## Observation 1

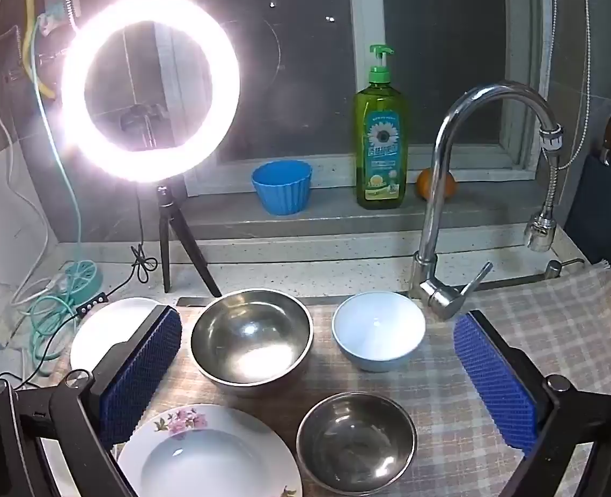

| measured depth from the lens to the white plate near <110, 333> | 441 millimeters |
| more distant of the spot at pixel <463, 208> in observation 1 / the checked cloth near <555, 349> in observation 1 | The spot at pixel <463, 208> in observation 1 |
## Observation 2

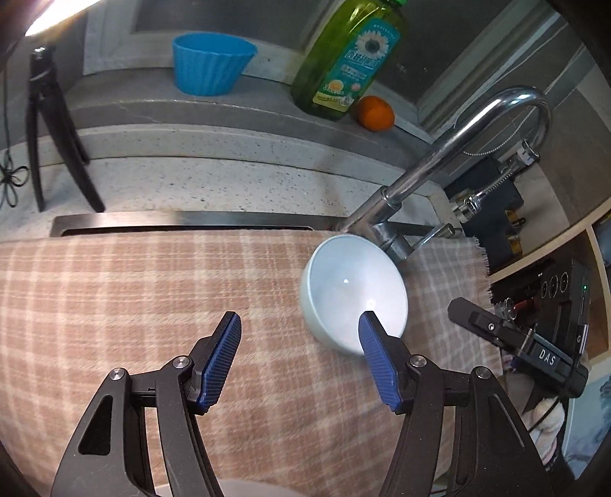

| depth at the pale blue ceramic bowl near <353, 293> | 224 millimeters |
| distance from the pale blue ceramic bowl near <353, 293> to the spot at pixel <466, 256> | 376 millimeters |
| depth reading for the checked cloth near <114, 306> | 147 millimeters |
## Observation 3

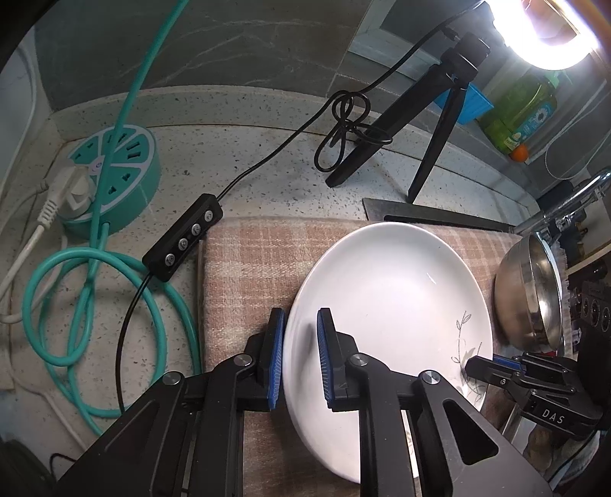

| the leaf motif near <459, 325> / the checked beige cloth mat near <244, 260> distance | 178 millimeters |
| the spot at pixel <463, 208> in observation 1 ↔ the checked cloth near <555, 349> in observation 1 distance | 309 millimeters |
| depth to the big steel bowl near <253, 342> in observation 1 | 397 millimeters |
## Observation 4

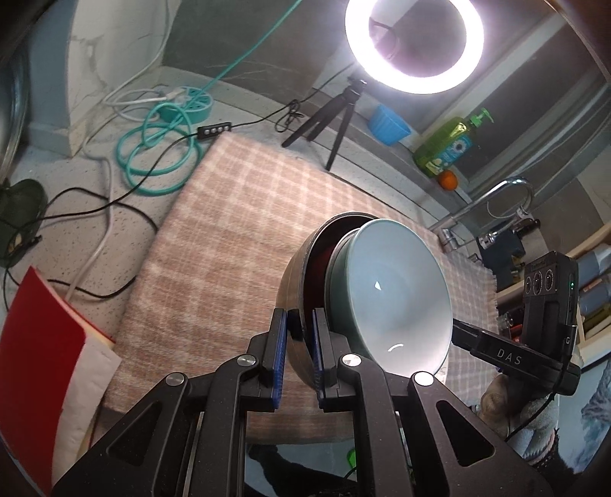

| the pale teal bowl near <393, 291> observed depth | 161 millimeters |
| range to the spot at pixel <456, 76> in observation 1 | 544 millimeters |
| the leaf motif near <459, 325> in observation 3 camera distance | 159 millimeters |
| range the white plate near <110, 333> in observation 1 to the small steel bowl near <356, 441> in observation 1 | 385 millimeters |
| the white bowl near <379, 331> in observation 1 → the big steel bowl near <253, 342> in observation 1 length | 155 millimeters |
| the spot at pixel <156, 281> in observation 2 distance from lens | 175 millimeters |
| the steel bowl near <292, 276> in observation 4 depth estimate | 140 millimeters |
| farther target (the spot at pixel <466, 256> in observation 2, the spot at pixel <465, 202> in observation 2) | The spot at pixel <466, 256> in observation 2 |
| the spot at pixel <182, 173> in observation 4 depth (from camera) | 297 millimeters |
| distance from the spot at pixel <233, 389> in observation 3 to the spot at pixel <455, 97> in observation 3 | 236 millimeters |
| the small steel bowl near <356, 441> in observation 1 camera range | 295 millimeters |
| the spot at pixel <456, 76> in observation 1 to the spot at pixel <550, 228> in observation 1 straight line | 360 millimeters |
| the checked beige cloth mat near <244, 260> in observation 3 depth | 139 millimeters |
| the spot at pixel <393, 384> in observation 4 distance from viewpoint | 73 millimeters |
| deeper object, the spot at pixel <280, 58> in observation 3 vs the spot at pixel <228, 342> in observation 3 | The spot at pixel <280, 58> in observation 3 |
